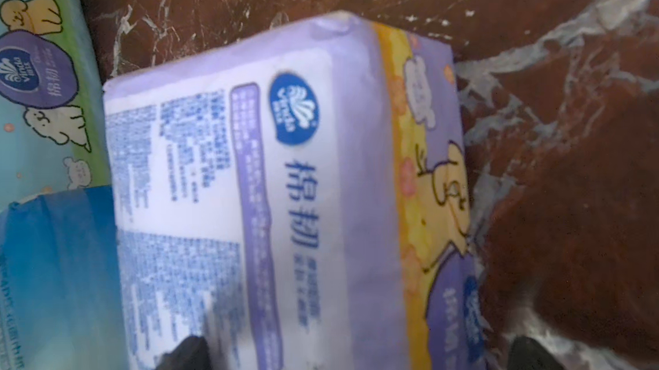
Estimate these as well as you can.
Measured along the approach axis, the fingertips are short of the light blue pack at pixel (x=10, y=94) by 0.12 m.
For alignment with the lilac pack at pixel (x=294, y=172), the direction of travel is left.
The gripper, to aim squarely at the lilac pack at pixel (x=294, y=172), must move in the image up.
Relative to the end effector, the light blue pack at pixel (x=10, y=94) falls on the left.
